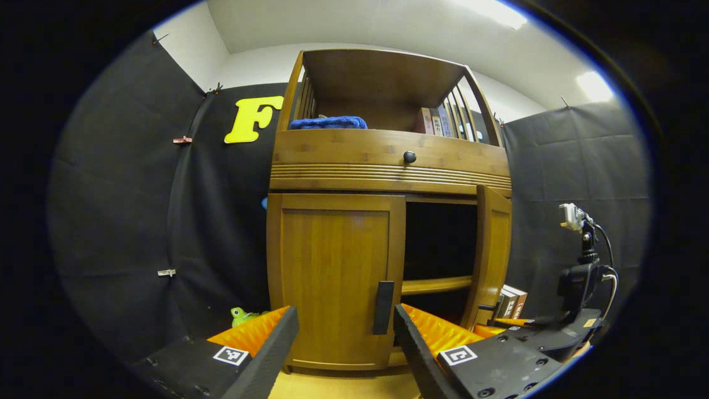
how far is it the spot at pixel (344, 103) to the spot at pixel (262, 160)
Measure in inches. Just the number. 19.0
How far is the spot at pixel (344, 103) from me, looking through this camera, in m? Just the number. 0.855
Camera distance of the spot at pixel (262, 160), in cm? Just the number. 83.4
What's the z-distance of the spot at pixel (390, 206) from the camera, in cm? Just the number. 39.8
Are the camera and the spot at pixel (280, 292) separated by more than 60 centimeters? Nope
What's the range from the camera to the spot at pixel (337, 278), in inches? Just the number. 15.1
